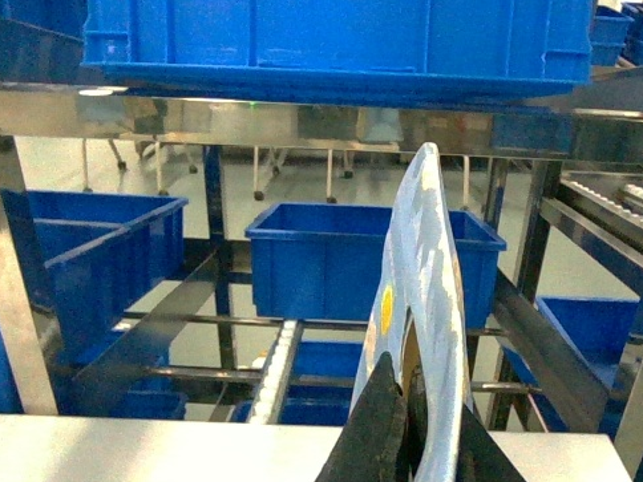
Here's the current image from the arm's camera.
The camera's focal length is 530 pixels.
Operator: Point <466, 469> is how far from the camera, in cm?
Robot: I'd estimate 6.9 cm.
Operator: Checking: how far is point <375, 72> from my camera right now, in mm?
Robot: 399 mm, roughly.
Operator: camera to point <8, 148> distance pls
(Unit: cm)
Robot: I'd estimate 49.4 cm.
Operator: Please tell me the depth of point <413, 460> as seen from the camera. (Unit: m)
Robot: Somewhere near 0.082 m.
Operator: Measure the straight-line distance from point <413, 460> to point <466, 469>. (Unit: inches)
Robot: It comes to 0.6 in.
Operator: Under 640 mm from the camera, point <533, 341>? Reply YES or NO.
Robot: NO.
